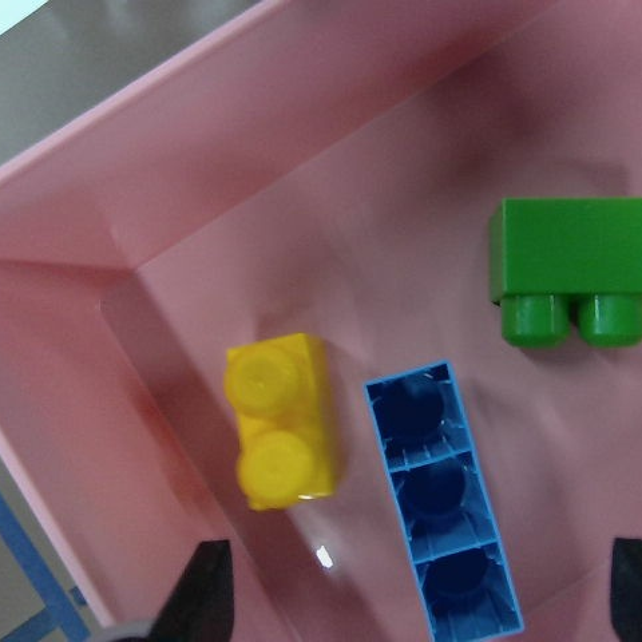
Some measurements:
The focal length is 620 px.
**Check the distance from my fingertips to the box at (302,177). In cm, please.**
I estimate 18.5 cm.

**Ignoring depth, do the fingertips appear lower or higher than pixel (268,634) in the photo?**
In the photo, the fingertips appear higher than pixel (268,634).

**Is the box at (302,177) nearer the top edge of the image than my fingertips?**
Yes.

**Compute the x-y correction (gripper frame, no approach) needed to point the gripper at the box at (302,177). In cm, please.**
Move the gripper 4.7 cm to the left and 11.1 cm up.

